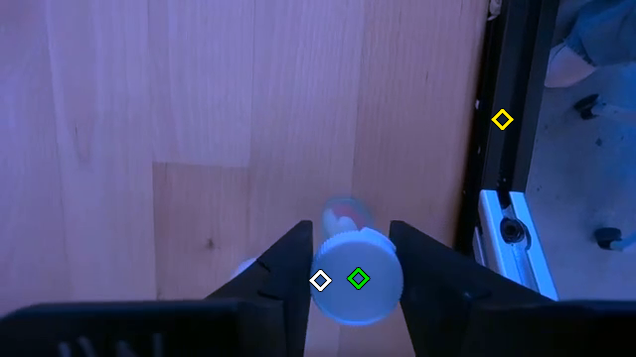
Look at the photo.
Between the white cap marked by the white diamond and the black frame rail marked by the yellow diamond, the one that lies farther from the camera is the black frame rail.
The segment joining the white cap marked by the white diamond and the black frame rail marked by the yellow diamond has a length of 11.1cm.
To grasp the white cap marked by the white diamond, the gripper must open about 2.5cm.
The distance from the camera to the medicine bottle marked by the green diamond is 8.6cm.
